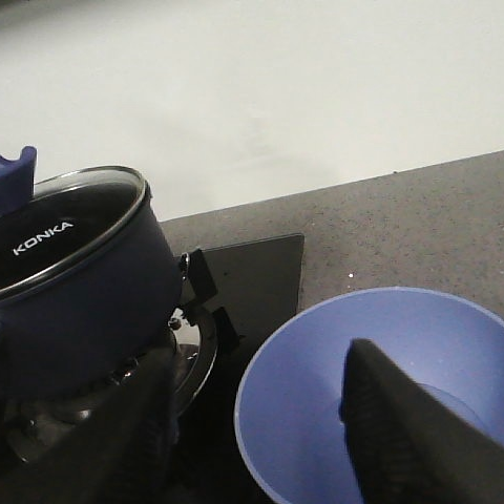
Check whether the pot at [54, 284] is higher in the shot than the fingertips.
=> yes
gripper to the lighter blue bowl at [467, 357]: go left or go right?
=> right
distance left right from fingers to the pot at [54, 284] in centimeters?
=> 11.5 cm to the left
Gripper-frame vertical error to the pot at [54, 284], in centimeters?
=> 5.5 cm down
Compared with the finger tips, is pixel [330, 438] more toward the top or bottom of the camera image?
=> bottom
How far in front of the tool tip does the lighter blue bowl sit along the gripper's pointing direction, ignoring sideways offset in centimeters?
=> around 15.3 cm
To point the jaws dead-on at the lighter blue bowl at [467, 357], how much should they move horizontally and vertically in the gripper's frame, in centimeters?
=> 12.0 cm to the right, 9.5 cm down
